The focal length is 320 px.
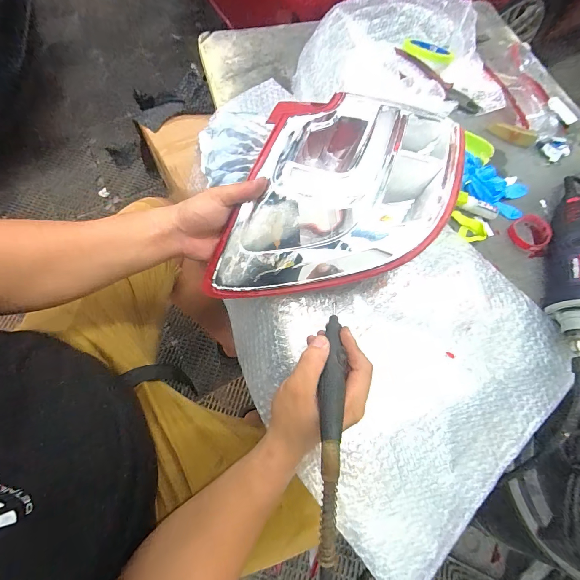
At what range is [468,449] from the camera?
14.94 inches

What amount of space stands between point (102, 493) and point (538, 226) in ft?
2.225

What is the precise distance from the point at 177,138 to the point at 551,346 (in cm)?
107.7

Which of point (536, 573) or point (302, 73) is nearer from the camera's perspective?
point (302, 73)

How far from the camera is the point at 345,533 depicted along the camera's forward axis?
0.342 m

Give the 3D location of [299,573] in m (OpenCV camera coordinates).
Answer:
(0.025, 0.738, 0.833)

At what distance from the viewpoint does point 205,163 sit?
0.554 meters

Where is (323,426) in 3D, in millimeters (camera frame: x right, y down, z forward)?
(29, 119, 278)

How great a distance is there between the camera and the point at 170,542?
31.1 centimetres

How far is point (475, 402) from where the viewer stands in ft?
1.298

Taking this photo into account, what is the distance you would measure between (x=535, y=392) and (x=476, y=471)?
5.22 inches

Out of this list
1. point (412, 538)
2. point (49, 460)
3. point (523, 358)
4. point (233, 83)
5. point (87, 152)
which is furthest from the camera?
point (87, 152)

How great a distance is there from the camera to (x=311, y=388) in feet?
0.984

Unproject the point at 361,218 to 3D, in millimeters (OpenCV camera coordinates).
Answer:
(80, -80, 362)

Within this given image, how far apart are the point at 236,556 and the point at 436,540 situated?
213 mm

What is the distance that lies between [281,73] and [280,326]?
0.511m

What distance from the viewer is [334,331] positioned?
0.340m

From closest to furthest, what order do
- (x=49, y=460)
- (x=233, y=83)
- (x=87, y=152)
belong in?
1. (x=49, y=460)
2. (x=233, y=83)
3. (x=87, y=152)

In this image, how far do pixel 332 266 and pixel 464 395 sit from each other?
9.05 inches

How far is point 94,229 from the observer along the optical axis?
1.190ft

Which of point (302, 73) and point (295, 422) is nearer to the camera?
point (295, 422)

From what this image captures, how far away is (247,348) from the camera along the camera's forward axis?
463mm

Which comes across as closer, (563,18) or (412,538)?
(412,538)
